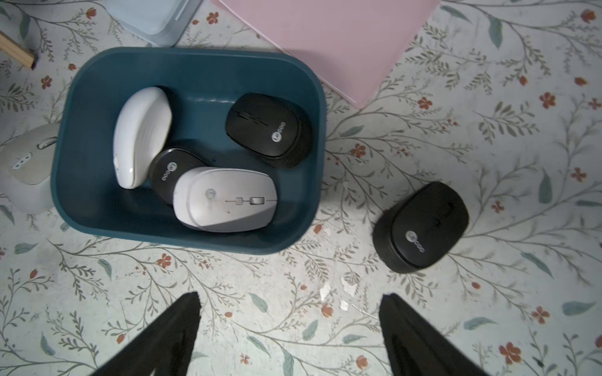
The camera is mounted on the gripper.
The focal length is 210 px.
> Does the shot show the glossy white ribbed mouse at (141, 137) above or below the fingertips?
above
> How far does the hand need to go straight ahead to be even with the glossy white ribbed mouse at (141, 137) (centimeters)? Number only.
14.8
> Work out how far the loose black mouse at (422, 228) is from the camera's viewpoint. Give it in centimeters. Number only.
19.8
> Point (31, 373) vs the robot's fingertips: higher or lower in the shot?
lower
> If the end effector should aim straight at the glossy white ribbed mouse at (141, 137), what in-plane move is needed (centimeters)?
15.4 left, 3.2 up
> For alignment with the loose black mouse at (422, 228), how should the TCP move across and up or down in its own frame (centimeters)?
12.1 right, 3.5 down
